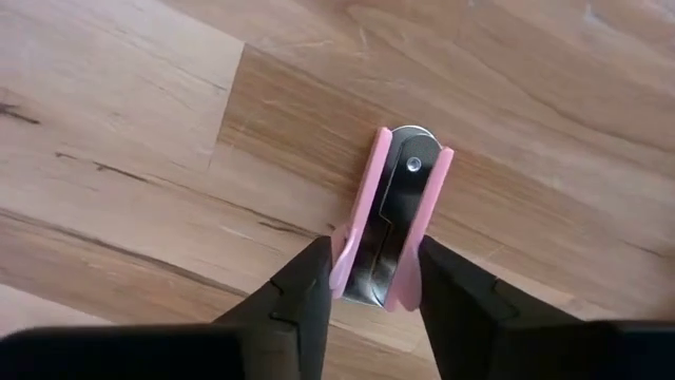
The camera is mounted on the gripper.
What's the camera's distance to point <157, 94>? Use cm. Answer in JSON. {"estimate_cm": 11.1}
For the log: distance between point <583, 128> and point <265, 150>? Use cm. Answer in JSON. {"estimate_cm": 10.0}
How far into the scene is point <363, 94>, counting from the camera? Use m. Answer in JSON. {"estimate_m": 0.104}
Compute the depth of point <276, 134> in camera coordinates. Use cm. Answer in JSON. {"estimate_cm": 11.2}
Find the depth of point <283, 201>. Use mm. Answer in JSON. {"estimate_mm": 123}
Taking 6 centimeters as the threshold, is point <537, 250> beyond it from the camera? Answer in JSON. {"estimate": true}
